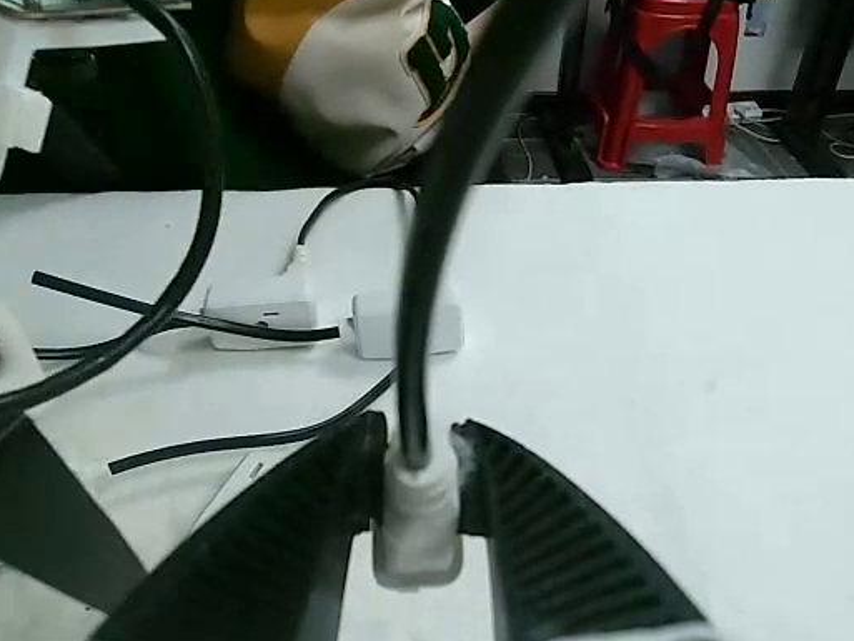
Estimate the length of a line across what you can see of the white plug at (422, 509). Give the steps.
Physical size ≈ 1.2 cm
Opposite edges: (383, 509), (460, 509)
Size in pixels = 460 − 383 = 77 px
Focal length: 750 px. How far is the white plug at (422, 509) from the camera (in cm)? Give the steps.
Depth = focal length × physical size ÷ size in pixels = 750 × 1.2 ÷ 77 = 11.7 cm
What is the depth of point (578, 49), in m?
1.79
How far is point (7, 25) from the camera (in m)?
0.14
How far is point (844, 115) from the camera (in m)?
2.00
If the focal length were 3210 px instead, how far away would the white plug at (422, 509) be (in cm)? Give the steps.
Depth = focal length × physical size ÷ size in pixels = 3210 × 1.2 ÷ 77 = 50.0 cm
